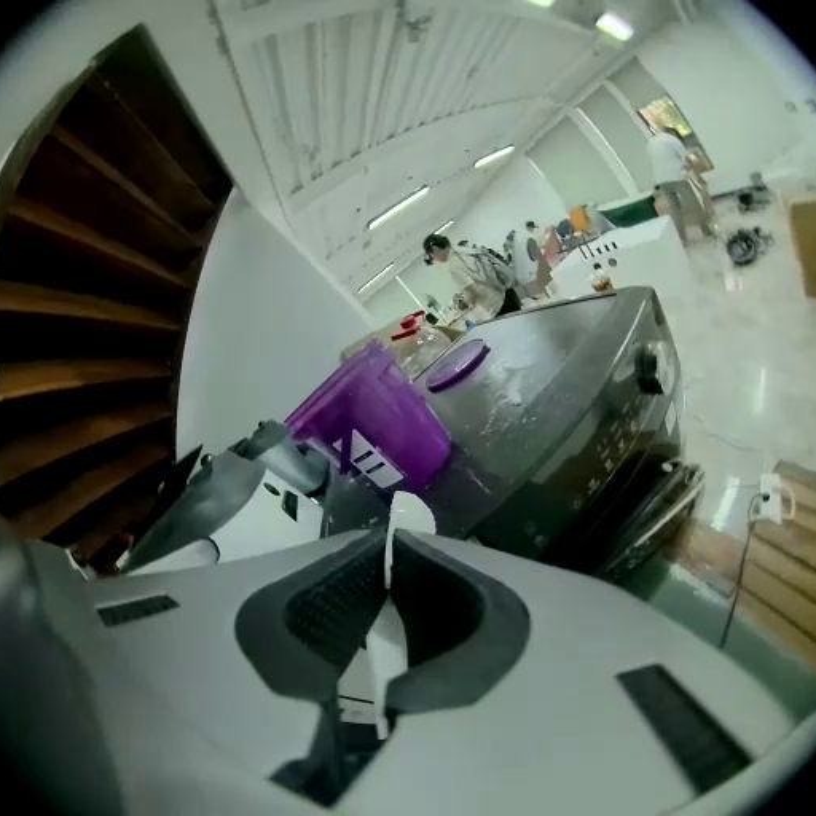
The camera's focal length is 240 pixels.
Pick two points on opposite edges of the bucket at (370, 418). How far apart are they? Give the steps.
Real span ≈ 12.4 cm
Edges: (339, 468), (418, 392)
Span in the image = √((418 − 339)² + (468 − 392)²) = 110 px
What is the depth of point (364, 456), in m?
0.252
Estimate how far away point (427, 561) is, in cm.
8.0
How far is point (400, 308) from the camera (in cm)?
613.3
